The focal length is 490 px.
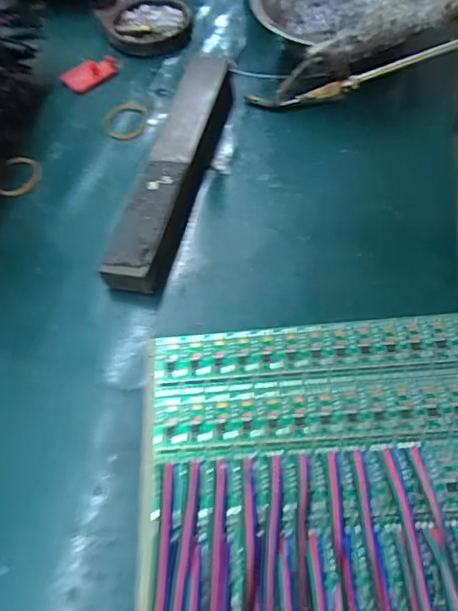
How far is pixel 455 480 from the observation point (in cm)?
21.0

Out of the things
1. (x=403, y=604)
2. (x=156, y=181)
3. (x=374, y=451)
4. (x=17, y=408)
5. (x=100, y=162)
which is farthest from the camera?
(x=100, y=162)

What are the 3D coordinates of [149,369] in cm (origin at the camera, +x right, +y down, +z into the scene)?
(-4.0, 3.2, 25.0)

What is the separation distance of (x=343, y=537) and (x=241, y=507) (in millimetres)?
44

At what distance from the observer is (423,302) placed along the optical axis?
25.6 cm

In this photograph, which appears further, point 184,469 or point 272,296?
point 272,296

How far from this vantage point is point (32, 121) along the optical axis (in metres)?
0.368

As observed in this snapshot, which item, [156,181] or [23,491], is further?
[156,181]

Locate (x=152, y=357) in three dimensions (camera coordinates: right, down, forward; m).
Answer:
(-0.039, 0.027, 0.252)

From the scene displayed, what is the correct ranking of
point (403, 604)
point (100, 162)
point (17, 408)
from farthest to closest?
point (100, 162) → point (17, 408) → point (403, 604)

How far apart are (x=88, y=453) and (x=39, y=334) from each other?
8.1 centimetres

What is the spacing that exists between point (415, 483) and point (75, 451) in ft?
0.505

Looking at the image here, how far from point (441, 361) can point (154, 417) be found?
140 millimetres

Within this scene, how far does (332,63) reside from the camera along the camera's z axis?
0.794 ft

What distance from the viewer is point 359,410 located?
22.9cm

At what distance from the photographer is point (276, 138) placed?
12.99 inches

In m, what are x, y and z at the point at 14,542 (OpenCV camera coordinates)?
(-0.094, 0.104, 0.216)

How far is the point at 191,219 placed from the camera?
11.68 inches

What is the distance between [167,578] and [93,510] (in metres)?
0.044

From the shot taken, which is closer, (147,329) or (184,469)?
(184,469)

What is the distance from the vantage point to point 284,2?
0.373m

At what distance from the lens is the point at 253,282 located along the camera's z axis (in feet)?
0.904

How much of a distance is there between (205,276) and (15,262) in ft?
0.405
